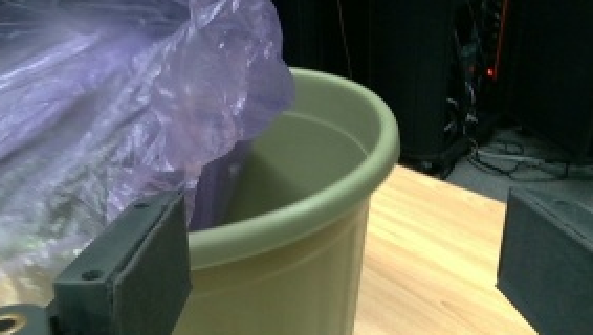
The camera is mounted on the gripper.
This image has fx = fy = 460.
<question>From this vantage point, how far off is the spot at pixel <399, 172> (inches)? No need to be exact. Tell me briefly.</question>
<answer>Approximately 23 inches.</answer>
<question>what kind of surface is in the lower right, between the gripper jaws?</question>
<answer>a light wood-look surface</answer>
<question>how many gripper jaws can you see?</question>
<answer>there are two gripper jaws in view.</answer>
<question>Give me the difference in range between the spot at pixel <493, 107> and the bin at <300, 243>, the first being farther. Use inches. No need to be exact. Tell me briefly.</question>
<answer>75 inches more distance.</answer>
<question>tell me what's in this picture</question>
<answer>a pale green bin with a crinkly purple plastic bag hanging over its side, seen between dark gripper jaws, with black equipment and cables in the background.</answer>
